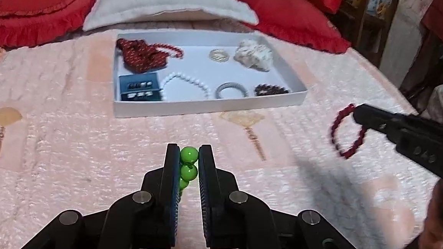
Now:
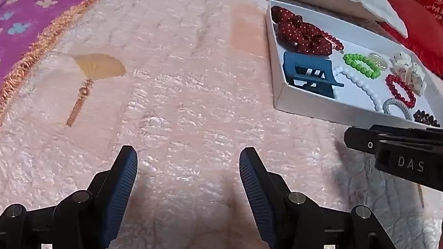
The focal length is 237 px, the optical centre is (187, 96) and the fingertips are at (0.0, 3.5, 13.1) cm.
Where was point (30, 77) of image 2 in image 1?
out of view
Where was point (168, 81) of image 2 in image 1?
[47, 116]
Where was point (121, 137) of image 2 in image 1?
[26, 157]
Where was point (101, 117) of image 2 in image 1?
[13, 149]
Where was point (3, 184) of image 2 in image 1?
out of view
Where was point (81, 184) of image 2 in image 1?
[10, 189]
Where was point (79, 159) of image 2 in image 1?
[6, 175]
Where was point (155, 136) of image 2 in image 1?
[43, 151]
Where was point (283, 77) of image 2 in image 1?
[117, 96]
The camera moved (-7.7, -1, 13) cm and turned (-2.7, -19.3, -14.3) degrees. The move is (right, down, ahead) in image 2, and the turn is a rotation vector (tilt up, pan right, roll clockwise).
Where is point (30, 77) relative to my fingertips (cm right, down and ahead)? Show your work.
Match in image 1: out of view, so can't triangulate
Depth ≈ 23.0 cm
Right of the camera ≈ -18.2 cm
Down from the camera ≈ -2.2 cm
Offset = (right, down, depth) − fingertips = (-18.2, -2.2, 23.0) − (0.0, 3.5, 13.1) = (-18.2, -5.7, 9.9) cm
Would closing now pinch that exact spot? no
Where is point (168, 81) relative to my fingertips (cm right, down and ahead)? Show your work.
Match in image 1: (47, 116)
Lens distortion: too large to triangulate
Depth ≈ 23.6 cm
Right of the camera = (x − centre x) × depth ÷ focal length = (168 − 187) × 23.6 ÷ 237 = -1.9 cm
Down from the camera = (y − centre y) × depth ÷ focal length = (81 − 96) × 23.6 ÷ 237 = -1.5 cm
Offset = (right, down, depth) − fingertips = (-1.9, -1.5, 23.6) − (0.0, 3.5, 13.1) = (-1.9, -5.0, 10.5) cm
Would closing now pinch that exact spot? no
